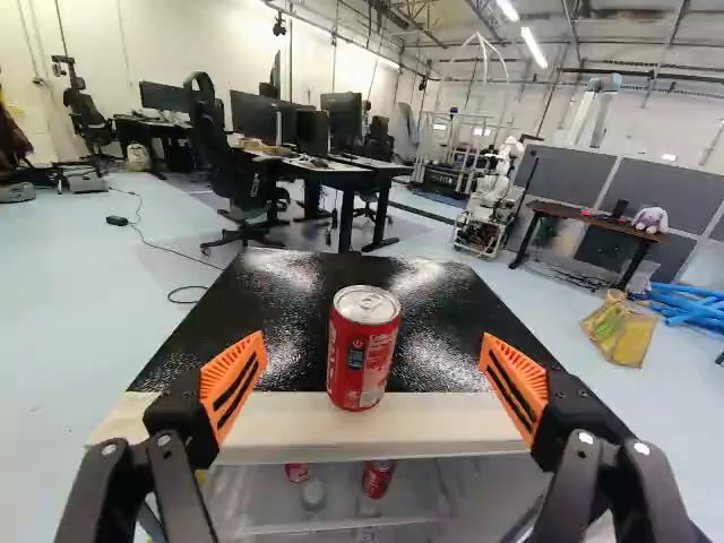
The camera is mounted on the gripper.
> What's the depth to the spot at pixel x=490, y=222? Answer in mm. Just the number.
2795
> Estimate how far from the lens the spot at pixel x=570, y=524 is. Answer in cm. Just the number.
7.7
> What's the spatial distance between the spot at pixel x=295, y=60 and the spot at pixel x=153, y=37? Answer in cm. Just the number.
246.4
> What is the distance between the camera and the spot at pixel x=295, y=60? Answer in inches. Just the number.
215.7
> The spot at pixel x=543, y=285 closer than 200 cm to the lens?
No
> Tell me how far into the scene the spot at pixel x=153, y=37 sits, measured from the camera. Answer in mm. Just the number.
4005
